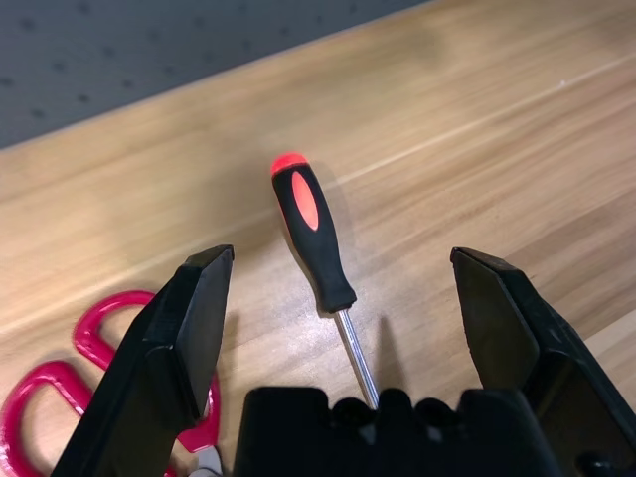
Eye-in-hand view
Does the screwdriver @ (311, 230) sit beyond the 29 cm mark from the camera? No.
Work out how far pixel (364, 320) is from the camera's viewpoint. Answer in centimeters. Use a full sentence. Pixel (364, 320) is at a depth of 20.2 cm.
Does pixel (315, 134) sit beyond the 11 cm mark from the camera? Yes.
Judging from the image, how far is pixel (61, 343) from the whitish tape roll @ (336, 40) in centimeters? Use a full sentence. I can't answer that: there isn't a whitish tape roll in the photo.
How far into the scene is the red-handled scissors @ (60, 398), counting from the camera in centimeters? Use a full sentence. The depth of the red-handled scissors @ (60, 398) is 18.2 cm.
